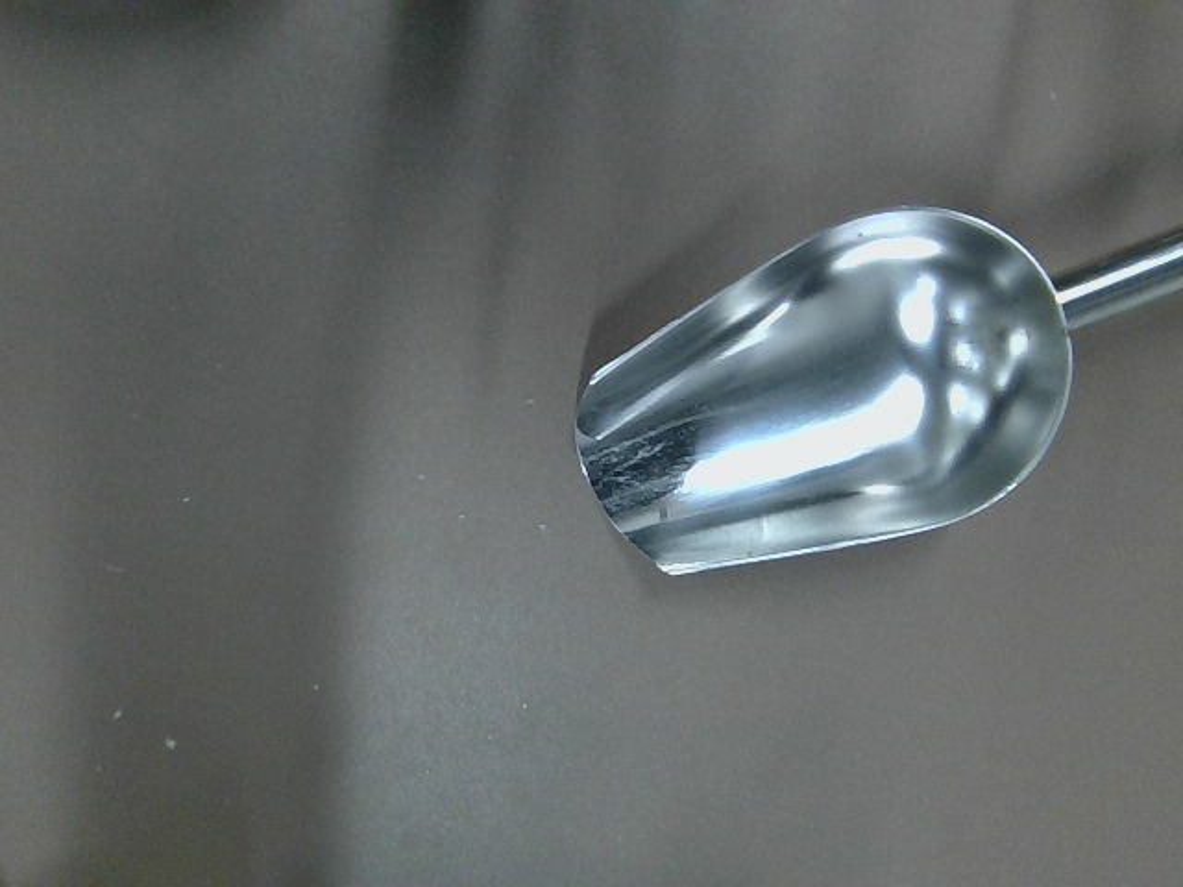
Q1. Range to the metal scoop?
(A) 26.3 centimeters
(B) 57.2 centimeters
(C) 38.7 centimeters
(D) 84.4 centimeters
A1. (A)

